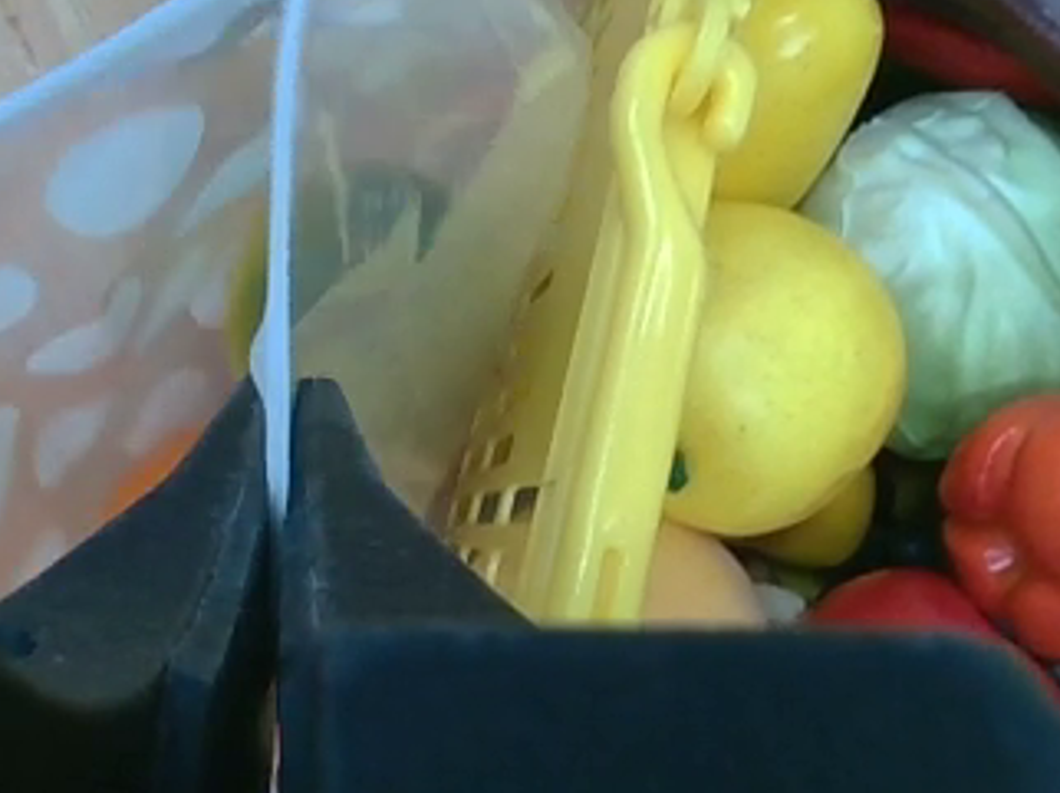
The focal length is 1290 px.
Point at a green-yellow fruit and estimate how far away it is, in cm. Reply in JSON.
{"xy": [798, 357], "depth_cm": 29.0}
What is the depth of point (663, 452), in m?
0.176
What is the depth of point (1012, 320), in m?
0.321
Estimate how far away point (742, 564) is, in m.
0.364
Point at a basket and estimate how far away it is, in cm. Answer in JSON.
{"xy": [594, 291], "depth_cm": 19.7}
